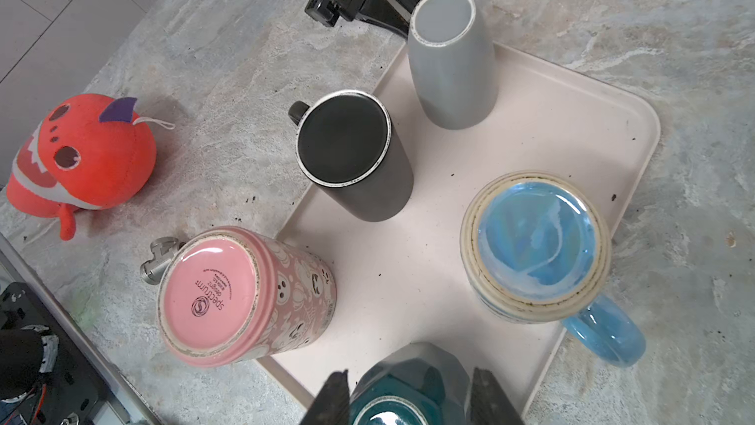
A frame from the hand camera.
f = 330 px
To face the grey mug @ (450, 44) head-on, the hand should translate 3.7 cm to the right and 7.1 cm up.
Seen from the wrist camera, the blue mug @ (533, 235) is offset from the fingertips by 7.4 cm to the right.
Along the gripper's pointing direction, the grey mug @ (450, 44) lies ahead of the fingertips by 23.2 cm.
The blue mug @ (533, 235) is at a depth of 19.2 cm.
